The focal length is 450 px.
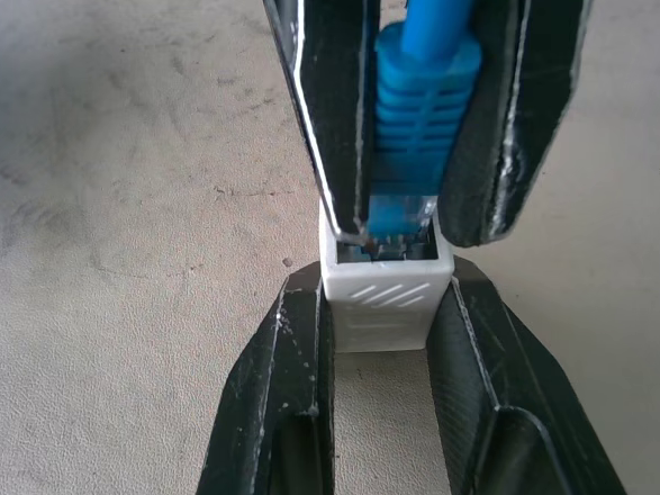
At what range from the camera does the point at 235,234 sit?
11.2 centimetres

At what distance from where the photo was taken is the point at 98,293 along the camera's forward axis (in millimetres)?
106

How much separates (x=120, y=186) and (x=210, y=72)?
0.152ft

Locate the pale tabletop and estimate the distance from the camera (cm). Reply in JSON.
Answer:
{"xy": [123, 204], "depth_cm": 11.8}

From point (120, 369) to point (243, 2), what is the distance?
0.127 meters

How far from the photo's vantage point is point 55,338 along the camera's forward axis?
10.1 centimetres

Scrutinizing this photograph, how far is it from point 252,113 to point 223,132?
0.034ft

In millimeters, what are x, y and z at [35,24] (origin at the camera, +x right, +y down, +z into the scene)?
(-102, -78, 154)

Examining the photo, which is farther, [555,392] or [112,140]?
[112,140]

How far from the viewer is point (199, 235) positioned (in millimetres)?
112

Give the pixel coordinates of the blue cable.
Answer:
(421, 105)

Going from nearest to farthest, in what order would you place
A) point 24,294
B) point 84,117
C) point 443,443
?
point 443,443
point 24,294
point 84,117

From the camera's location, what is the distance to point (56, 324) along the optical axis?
103 mm

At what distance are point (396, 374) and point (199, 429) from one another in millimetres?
42

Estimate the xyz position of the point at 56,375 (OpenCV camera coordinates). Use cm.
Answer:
(-6.0, 2.8, 9.8)

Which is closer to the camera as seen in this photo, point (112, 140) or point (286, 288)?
point (286, 288)

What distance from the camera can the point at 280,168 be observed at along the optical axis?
12.1 cm

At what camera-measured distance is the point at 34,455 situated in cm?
9.0

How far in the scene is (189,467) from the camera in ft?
0.288

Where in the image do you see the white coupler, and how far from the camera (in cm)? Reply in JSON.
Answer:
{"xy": [385, 297], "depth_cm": 8.1}
